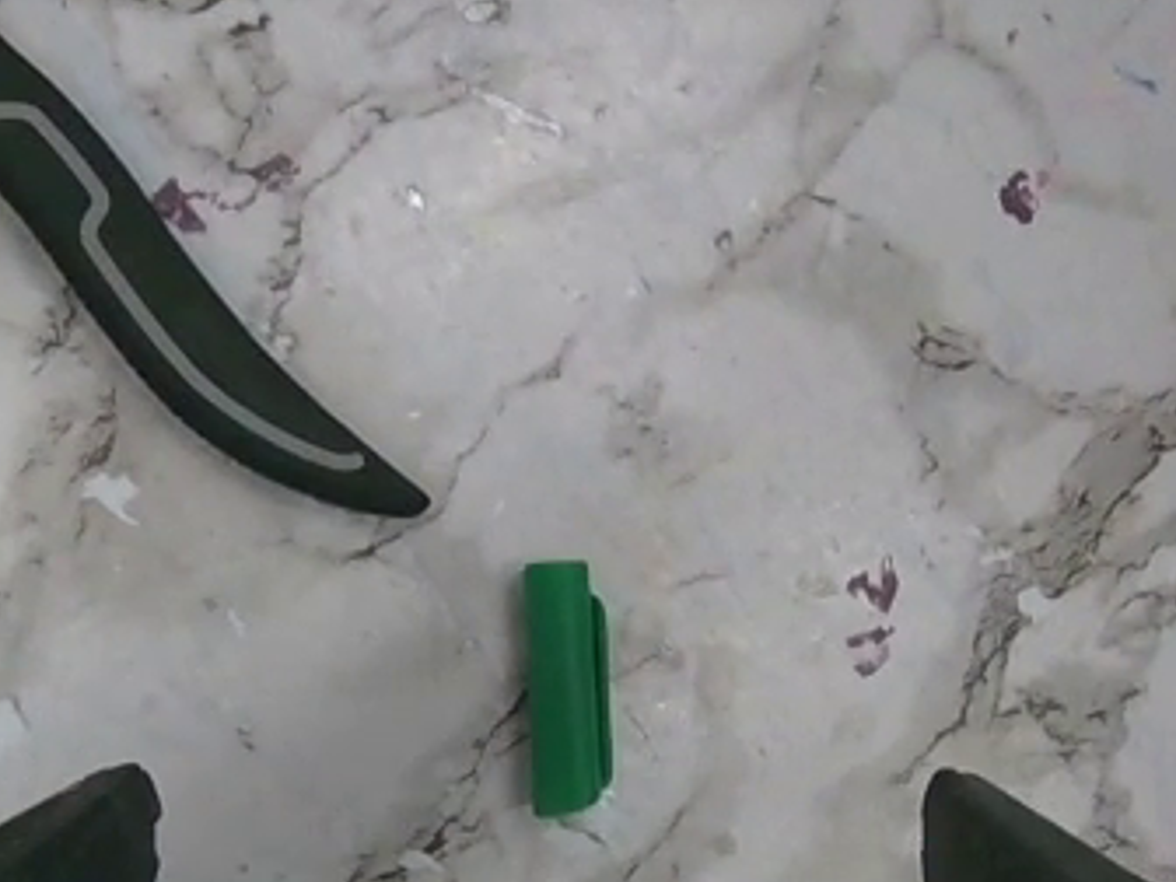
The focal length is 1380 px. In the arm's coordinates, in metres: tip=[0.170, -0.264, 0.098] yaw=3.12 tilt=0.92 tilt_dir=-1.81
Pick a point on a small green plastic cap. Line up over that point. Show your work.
Small green plastic cap: at (568, 638)
Going straight down, the gripper lands at: (418, 751)
Offset right in the image ≈ 0.024 m
Offset up in the image ≈ 0.019 m
Image right, in the arm's axes = (cos(yaw), sin(yaw)) = (cos(3.12), sin(3.12)) = (-1.000, 0.022)
Image up, in the arm's axes = (-sin(yaw), cos(yaw)) = (-0.022, -1.000)
Move = offset right * image right + offset up * image up = 0.024 * (-1.000, 0.022) + 0.019 * (-0.022, -1.000) = (-0.024, -0.018) m
Goal = tip + move = (0.170, -0.264) + (-0.024, -0.018) = (0.146, -0.282) m
Distance to move = sqrt((-0.024)^2 + (-0.018)^2) = 0.030 m
Lined up to begin with (within 0.02 m)? 0.030 >= 0.02, so no
